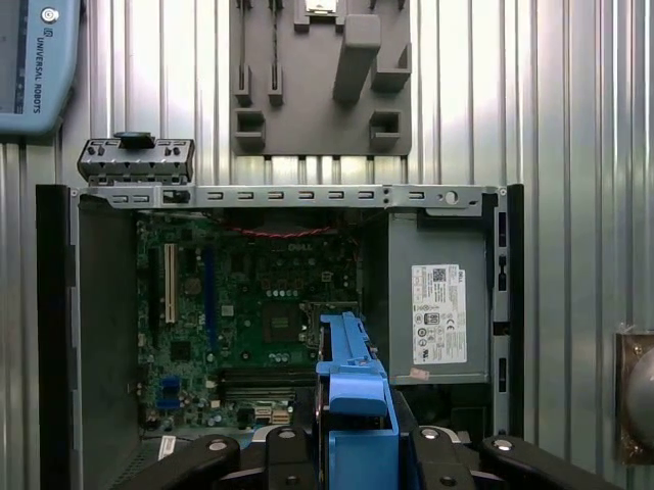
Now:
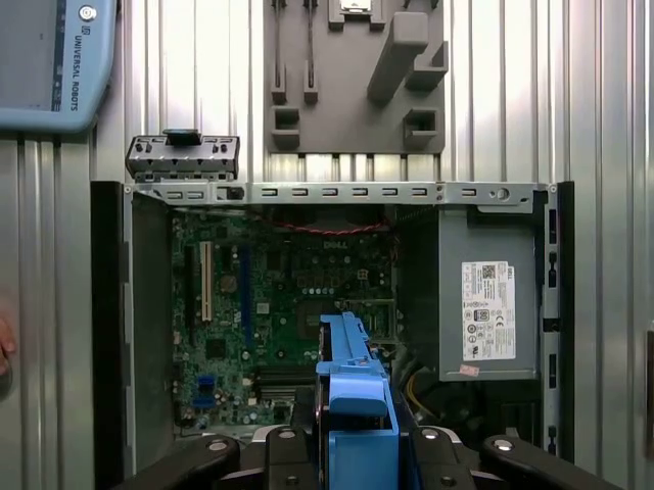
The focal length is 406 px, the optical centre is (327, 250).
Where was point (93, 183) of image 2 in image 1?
[38, 186]
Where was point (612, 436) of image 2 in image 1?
[580, 438]
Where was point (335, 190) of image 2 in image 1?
[281, 193]
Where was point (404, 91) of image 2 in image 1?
[369, 93]
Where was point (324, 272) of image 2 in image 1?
[289, 274]
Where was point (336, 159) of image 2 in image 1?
[303, 161]
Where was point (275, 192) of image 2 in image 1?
[220, 195]
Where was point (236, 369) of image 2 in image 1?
[201, 371]
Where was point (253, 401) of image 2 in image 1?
[217, 404]
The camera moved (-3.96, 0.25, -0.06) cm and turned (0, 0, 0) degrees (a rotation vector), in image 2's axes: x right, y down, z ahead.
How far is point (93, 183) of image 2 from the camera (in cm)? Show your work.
In image 1: (38, 186)
Lens distortion: small
With the camera's turn undone = (38, 186) rotated by (0, 0, 0) degrees = (38, 186)
Parallax in x = 38 - 93 = -55 px
Pixels from centre = 38 - 327 = -289 px
Depth = (focal length * move right - pixels from centre * move ahead) / parallax = (406 * (-3.96) - (-289) * (-0.06)) / (-55) = (-1607.76 - 17.34) / (-55) = -1625.1 / (-55) = 29.5 cm
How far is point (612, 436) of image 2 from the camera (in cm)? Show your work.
In image 1: (580, 438)
Lens distortion: small
With the camera's turn undone = (580, 438) rotated by (0, 0, 0) degrees = (580, 438)
Parallax in x = 580 - 612 = -32 px
Pixels from centre = 580 - 327 = 253 px
Depth = (focal length * move right - pixels from centre * move ahead) / parallax = (406 * (-3.96) - 253 * (-0.06)) / (-32) = (-1607.76 - (-15.18)) / (-32) = -1592.58 / (-32) = 49.8 cm
